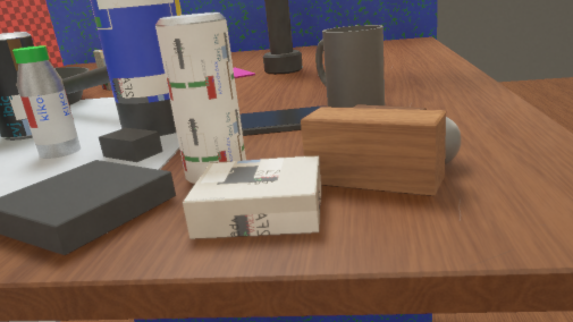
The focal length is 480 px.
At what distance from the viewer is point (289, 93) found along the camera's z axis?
0.732 metres

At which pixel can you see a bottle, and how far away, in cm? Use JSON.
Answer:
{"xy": [45, 103], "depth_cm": 50.5}

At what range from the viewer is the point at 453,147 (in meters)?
0.373

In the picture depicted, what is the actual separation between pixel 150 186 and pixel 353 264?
0.173 meters

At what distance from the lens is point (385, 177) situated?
1.156 feet

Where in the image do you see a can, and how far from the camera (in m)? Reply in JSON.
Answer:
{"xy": [201, 90], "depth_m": 0.371}

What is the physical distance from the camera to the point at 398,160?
1.124ft

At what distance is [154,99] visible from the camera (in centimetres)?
55.1

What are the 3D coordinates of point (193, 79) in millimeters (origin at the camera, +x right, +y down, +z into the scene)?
(-69, -60, 368)

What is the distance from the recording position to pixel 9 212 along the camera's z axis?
13.10 inches

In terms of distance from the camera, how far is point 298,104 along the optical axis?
656mm

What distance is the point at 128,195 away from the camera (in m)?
0.348

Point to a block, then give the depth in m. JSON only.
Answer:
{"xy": [131, 144], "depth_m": 0.475}

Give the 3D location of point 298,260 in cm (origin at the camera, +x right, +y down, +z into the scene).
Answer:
(0.8, 5.8, 27.9)

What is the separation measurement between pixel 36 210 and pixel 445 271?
0.874 feet
